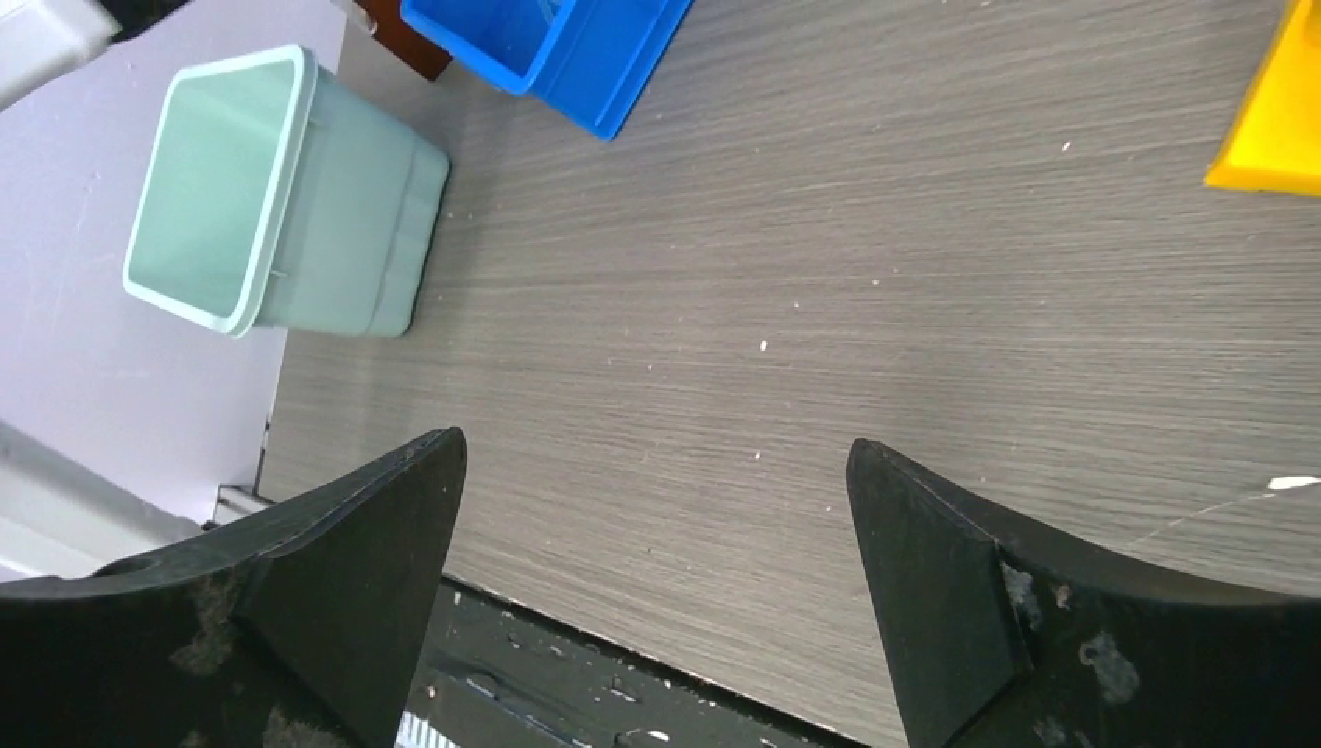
### Moving the teal bin at [295, 183] away from the photo's centre by pulling: which side is the puller on, left or right?
Options: right | left
left

### Hooking the teal bin at [295, 183] and towing it leftward across the picture would take it which way, away from the centre or toward the centre?
Options: toward the centre | away from the centre
away from the centre

